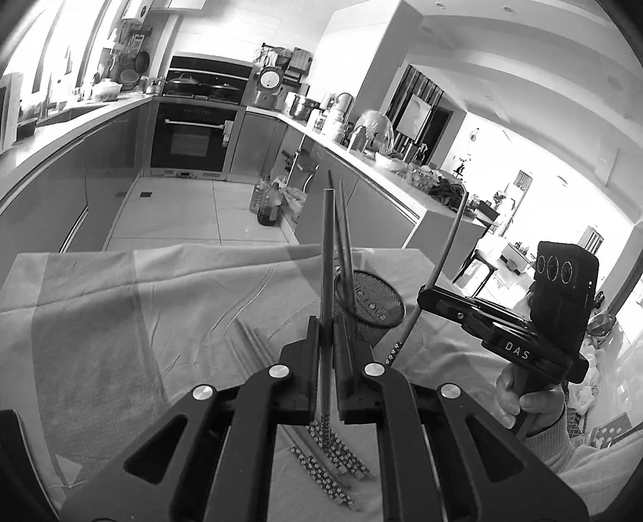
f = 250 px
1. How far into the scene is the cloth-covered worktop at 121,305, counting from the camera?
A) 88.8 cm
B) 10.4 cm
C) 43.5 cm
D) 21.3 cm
D)
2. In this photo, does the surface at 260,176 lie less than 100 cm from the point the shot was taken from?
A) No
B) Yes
A)
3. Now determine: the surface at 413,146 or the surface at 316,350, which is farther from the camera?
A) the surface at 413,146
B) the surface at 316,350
A)
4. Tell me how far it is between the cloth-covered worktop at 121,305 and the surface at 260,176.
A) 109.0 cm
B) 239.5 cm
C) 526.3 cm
B)
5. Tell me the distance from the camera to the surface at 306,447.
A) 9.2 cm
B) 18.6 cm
B)
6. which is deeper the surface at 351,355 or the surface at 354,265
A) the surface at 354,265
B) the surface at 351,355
A)
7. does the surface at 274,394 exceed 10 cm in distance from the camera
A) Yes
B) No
B)
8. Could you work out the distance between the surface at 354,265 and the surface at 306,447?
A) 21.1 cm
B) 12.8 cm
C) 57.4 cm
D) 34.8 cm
D)
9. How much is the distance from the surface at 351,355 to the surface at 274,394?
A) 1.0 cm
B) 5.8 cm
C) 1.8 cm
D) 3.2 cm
D)
